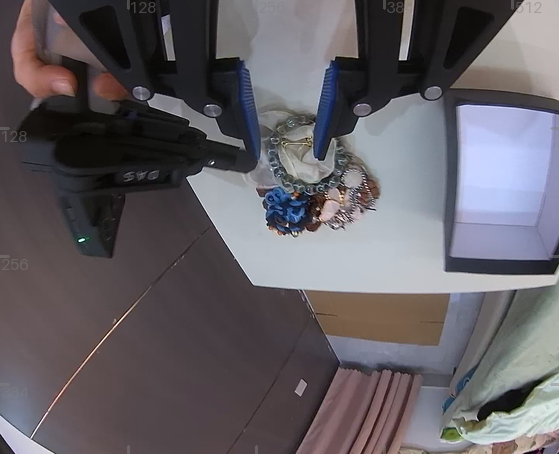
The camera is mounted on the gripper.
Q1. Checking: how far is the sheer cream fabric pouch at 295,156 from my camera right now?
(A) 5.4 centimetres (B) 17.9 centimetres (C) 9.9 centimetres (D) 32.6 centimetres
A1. (B) 17.9 centimetres

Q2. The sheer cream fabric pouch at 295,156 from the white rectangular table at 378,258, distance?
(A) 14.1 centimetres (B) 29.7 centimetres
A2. (A) 14.1 centimetres

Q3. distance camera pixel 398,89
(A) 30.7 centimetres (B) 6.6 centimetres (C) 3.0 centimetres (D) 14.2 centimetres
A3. (B) 6.6 centimetres

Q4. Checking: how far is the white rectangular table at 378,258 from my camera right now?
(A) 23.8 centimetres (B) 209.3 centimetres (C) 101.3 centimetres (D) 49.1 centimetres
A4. (A) 23.8 centimetres

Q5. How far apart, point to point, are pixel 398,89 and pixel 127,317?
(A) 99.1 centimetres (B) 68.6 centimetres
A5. (B) 68.6 centimetres

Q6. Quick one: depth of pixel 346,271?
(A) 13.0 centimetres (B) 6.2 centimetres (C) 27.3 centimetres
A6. (C) 27.3 centimetres

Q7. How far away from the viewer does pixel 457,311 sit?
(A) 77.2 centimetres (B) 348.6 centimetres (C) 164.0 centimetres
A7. (A) 77.2 centimetres

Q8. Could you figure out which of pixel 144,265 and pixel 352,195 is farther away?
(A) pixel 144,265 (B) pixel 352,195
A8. (A) pixel 144,265

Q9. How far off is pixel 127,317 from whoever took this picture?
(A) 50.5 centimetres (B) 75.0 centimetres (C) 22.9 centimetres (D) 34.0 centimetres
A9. (A) 50.5 centimetres

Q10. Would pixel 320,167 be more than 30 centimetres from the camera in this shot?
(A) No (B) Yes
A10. (A) No

